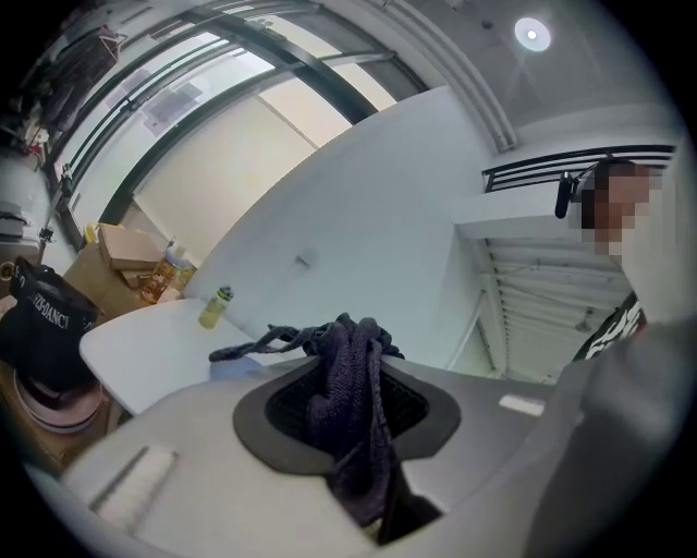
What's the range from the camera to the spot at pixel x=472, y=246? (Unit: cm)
Around 143.7 centimetres.
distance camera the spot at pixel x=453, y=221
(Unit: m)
The spot at pixel x=453, y=221 sits about 1.353 metres away.
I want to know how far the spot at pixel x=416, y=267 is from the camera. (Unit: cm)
Looks like 117.1 centimetres.
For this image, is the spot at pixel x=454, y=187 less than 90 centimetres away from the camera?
no
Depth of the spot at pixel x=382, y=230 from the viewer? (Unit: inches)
Somewhere near 40.1 inches.
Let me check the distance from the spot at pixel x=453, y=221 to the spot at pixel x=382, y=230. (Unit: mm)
It's about 893 millimetres.
